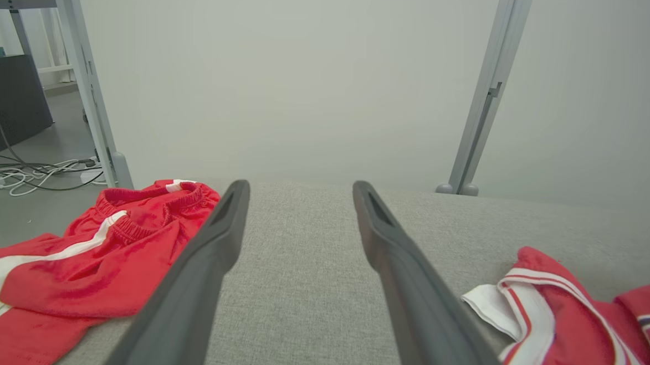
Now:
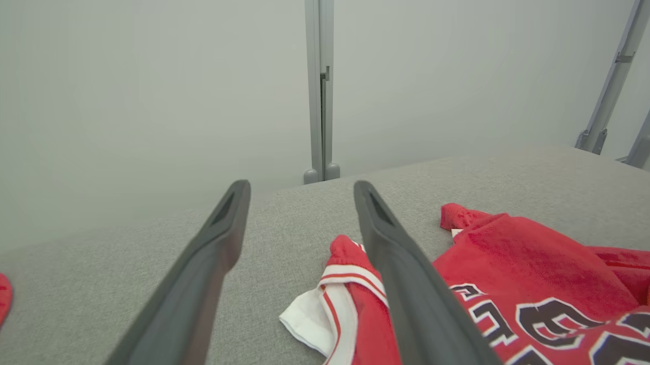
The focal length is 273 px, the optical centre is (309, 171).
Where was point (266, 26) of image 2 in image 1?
[448, 34]
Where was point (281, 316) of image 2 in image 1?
[465, 297]
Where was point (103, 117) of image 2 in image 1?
[283, 92]
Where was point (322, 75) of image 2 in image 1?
[490, 90]
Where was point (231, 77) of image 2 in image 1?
[399, 77]
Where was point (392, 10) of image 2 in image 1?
[593, 35]
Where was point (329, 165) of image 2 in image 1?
[468, 185]
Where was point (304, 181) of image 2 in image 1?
[435, 193]
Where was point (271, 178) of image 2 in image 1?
[404, 181]
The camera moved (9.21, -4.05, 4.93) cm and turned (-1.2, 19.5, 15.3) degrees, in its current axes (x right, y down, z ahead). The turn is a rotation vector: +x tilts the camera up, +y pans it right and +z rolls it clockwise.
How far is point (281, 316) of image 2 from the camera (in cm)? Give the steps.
Match in image 1: (465, 297)
Lens distortion: small
Without the rotation = (465, 297) rotated by (1.2, -19.5, -15.3) degrees = (381, 246)
Shift in x = 381 - 281 = 100 px
Pixels from centre = 381 - 309 = 72 px
Depth = (focal length * move right - pixels from centre * move ahead) / shift = (273 * 9.21 - 72 * 4.93) / 100 = (2514.33 - 354.96) / 100 = 2159.37 / 100 = 21.6 cm
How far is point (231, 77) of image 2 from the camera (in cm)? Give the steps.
Match in image 1: (399, 77)
Lens distortion: small
Without the rotation = (399, 77) rotated by (1.2, -19.5, -15.3) degrees = (277, 66)
Shift in x = 277 - 231 = 46 px
Pixels from centre = 277 - 309 = -32 px
Depth = (focal length * move right - pixels from centre * move ahead) / shift = (273 * 9.21 - (-32) * 4.93) / 46 = (2514.33 - (-157.76)) / 46 = 2672.09 / 46 = 58.1 cm
